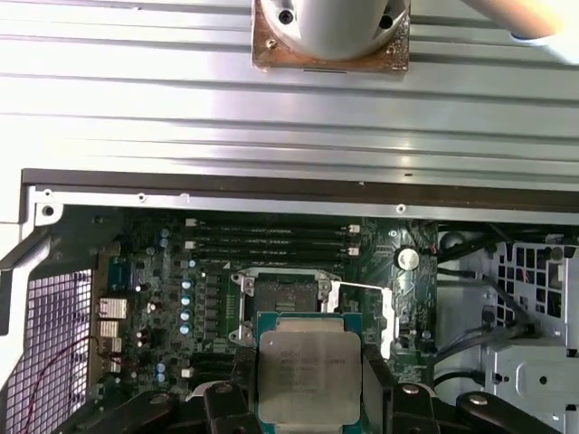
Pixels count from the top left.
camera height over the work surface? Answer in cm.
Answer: 35.9
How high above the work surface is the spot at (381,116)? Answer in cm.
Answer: 0.0
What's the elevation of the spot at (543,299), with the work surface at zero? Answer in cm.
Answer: 7.7
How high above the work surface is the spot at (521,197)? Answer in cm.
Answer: 17.1
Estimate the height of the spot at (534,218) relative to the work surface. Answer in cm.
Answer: 17.1
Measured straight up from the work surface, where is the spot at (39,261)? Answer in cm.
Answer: 15.4
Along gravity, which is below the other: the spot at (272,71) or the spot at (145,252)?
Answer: spot at (272,71)
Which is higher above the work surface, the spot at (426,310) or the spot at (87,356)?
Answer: spot at (87,356)
